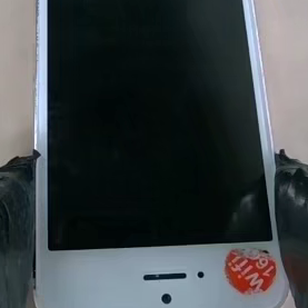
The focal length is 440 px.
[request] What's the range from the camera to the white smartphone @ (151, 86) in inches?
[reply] From where the picture was taken, the white smartphone @ (151, 86) is about 4.1 in away.
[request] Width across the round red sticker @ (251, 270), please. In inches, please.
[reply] A grasp on the round red sticker @ (251, 270) requires a jaw opening of about 0.4 in.
